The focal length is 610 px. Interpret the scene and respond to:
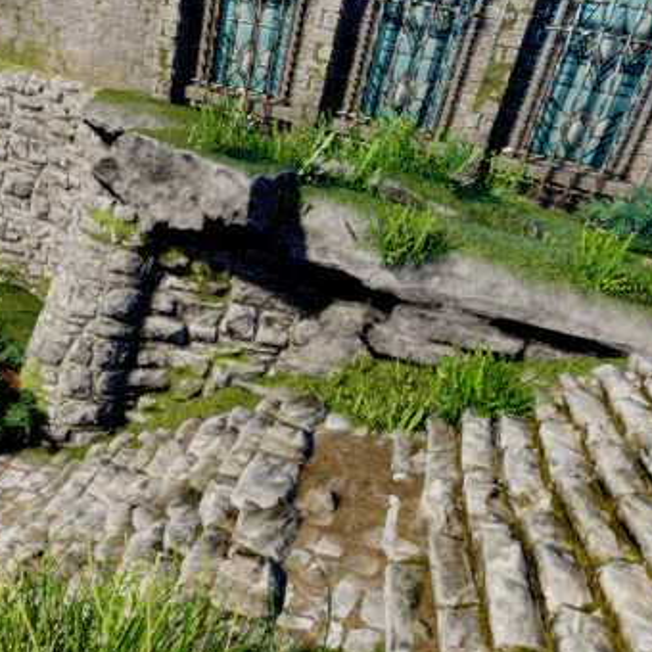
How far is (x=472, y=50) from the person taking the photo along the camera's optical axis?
37.8 ft

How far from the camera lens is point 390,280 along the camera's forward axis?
763cm

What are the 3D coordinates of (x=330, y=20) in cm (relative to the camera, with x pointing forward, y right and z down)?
(1148, -1, -510)

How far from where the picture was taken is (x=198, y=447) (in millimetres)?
7069

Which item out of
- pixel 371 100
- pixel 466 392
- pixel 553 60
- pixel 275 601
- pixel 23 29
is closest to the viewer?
pixel 275 601

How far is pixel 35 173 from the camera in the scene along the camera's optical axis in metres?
13.3

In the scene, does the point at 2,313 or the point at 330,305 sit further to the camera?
the point at 2,313

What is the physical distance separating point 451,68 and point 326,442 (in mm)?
7676

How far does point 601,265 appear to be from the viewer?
7.56m

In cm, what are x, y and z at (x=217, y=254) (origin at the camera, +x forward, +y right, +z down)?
(829, -147, -92)

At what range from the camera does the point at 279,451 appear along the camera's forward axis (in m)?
6.31

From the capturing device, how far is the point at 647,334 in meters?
7.25

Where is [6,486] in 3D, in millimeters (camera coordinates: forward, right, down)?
(7176, -4068, 2031)

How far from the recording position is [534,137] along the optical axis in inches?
448

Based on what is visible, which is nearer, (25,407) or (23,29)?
(25,407)

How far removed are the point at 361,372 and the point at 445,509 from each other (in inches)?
122

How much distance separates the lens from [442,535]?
505cm

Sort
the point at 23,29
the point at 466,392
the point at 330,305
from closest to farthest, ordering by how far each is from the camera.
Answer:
the point at 466,392 < the point at 330,305 < the point at 23,29

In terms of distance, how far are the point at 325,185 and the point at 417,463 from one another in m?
4.04

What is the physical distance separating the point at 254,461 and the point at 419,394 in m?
2.59

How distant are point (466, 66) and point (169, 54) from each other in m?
5.43

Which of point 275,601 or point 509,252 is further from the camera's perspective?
point 509,252

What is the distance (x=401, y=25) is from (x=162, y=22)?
440cm
